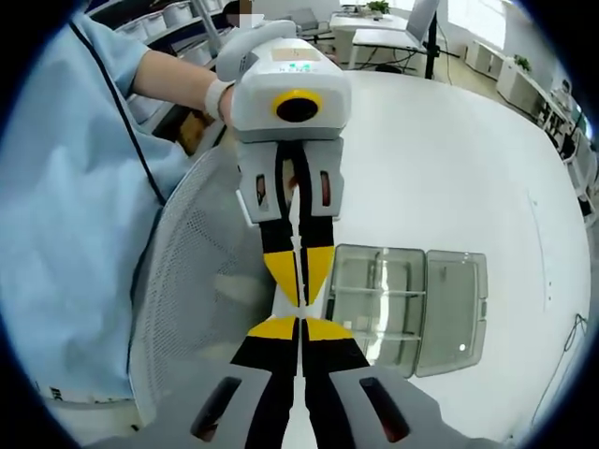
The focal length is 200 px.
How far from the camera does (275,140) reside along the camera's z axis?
130 mm

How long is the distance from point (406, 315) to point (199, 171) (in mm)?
321

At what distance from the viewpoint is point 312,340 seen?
3.15 inches

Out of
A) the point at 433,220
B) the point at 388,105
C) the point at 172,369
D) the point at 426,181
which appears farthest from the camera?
the point at 388,105

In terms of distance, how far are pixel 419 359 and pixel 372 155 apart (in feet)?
1.111

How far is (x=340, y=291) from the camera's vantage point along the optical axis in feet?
0.840

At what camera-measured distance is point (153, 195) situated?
175 millimetres

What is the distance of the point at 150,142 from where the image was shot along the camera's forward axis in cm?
17.2

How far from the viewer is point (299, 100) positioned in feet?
0.277

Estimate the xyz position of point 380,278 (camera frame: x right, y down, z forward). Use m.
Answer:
(0.110, 0.067, 0.250)

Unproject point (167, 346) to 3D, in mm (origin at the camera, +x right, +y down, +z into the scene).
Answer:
(-163, 144, 170)

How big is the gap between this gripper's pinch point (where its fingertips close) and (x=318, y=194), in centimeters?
8.8

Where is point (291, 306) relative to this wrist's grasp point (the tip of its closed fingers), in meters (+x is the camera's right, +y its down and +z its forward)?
(-0.016, 0.046, 0.136)

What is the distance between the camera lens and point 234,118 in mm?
101

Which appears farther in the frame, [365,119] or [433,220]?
[365,119]

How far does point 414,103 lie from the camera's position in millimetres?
380

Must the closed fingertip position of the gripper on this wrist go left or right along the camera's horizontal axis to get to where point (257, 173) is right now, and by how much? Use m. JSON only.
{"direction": "left", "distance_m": 0.034}

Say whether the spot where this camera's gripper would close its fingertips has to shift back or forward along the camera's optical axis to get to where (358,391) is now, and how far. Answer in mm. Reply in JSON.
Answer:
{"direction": "back", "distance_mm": 82}

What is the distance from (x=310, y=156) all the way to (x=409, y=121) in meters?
0.381

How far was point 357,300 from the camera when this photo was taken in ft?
0.806

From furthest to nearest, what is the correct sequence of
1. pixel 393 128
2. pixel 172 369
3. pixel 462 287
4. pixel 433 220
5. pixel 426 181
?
pixel 393 128 > pixel 426 181 > pixel 433 220 > pixel 462 287 > pixel 172 369

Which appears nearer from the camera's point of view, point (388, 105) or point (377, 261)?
point (377, 261)

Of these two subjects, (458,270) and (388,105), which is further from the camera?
(388,105)

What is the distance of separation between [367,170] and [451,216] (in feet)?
0.553

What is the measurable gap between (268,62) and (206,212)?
0.201 meters

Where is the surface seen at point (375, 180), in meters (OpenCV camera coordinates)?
(0.128, -0.083, 0.312)

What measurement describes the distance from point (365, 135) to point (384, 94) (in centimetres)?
20.2
